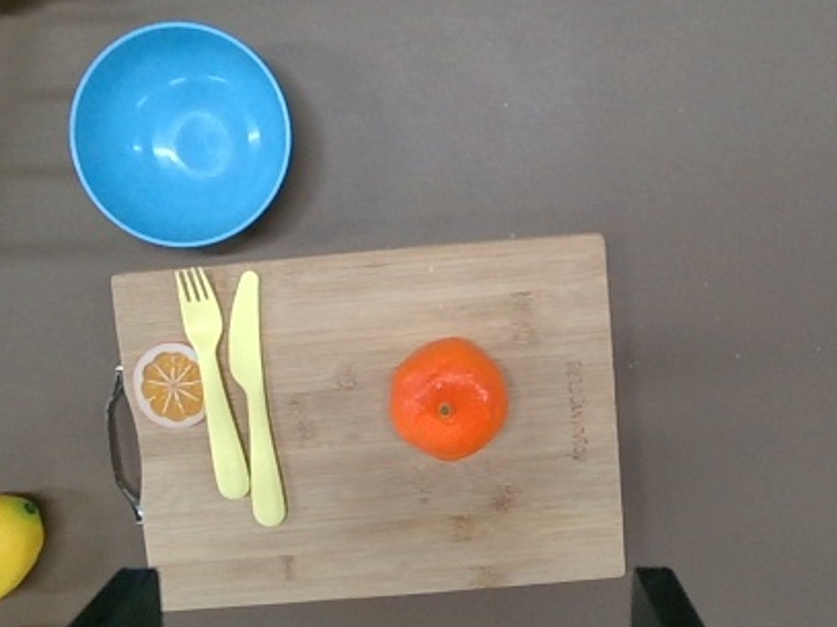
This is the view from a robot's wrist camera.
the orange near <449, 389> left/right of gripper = Right
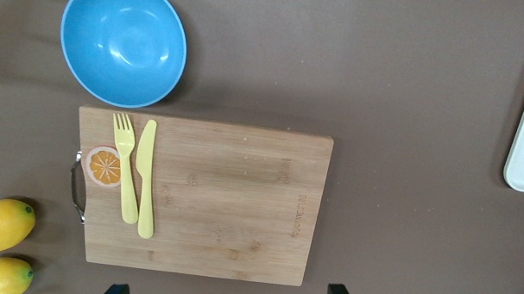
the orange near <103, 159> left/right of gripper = Left
